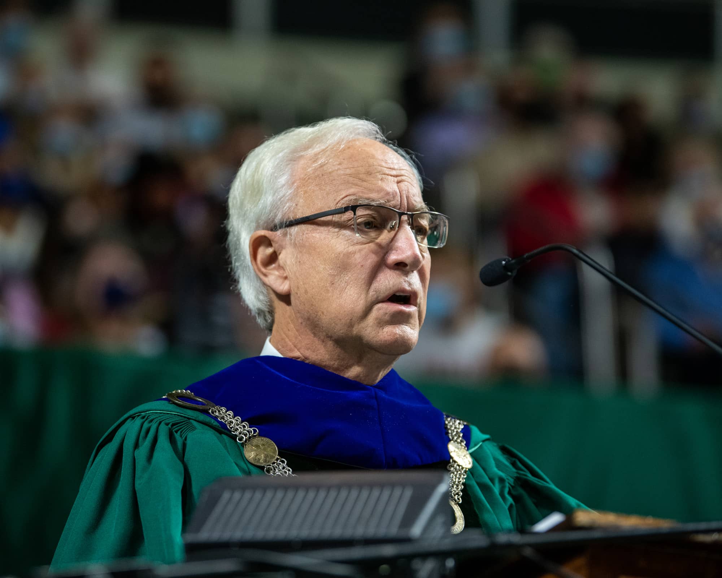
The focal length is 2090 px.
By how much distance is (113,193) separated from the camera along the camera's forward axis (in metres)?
13.9

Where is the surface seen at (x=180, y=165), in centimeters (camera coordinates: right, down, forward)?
(-125, -85, 1446)

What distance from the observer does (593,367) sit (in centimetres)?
1409

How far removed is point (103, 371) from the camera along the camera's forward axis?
1109 centimetres

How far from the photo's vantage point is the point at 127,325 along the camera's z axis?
41.1 ft

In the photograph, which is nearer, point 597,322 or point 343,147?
point 343,147

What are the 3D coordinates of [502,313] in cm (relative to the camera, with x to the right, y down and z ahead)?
(97, 17, 1437)

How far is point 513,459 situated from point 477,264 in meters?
7.77

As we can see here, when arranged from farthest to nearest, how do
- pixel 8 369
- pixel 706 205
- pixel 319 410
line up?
pixel 706 205, pixel 8 369, pixel 319 410

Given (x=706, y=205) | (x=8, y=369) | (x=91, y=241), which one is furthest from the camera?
(x=706, y=205)

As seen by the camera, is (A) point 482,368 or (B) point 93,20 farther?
(B) point 93,20

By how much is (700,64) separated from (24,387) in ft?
41.3

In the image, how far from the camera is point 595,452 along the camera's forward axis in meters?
12.1

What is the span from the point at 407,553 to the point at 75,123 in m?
11.4

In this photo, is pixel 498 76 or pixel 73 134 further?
pixel 498 76

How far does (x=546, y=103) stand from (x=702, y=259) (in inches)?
104

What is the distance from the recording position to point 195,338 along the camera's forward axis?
13.0 m

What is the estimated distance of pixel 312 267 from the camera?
5.98 meters

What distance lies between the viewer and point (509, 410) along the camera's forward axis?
12.1 meters

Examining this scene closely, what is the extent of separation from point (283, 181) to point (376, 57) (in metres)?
14.3

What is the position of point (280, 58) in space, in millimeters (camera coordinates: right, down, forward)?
(-718, -2060, 18703)

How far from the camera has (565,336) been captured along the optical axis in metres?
14.2

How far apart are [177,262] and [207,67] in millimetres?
6097
